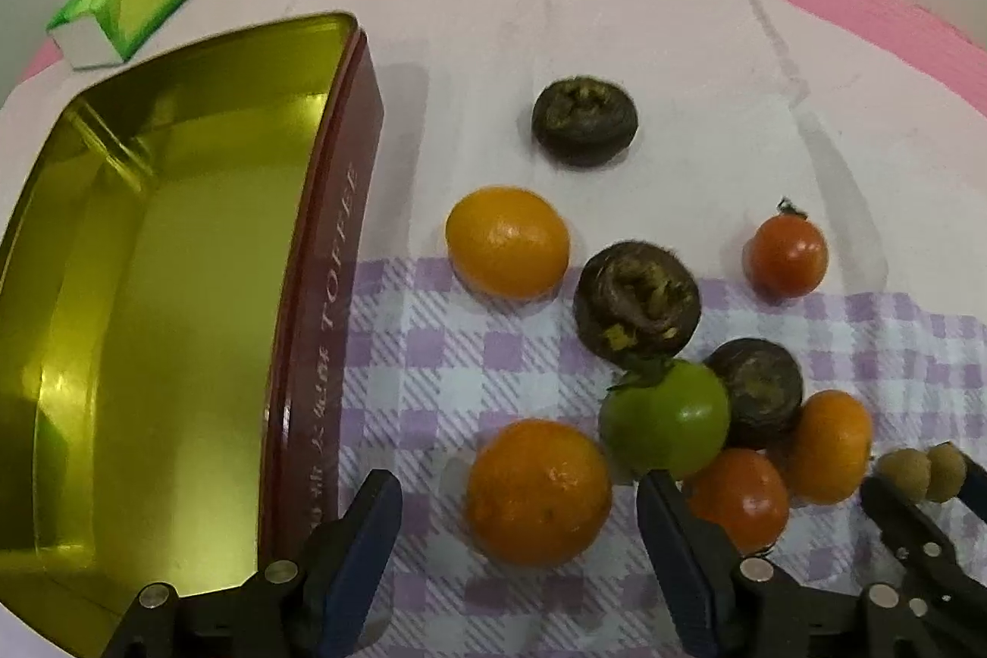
If things can only be pushed leftward in the camera's view, which of the big orange at pixel (x=538, y=492) or the mandarin at pixel (x=828, y=446) should be pushed to widen the gap between them?
A) the big orange B) the mandarin
A

If a divider were set up midway between the mandarin at pixel (x=828, y=446) and the big orange at pixel (x=538, y=492), which compartment would the big orange at pixel (x=538, y=492) end up in, from the camera's view: left or right?
A) left B) right
A

Which half of the photo could be discarded by mistake without losing the red tomato at pixel (x=787, y=257), right or left?
A) right B) left
B

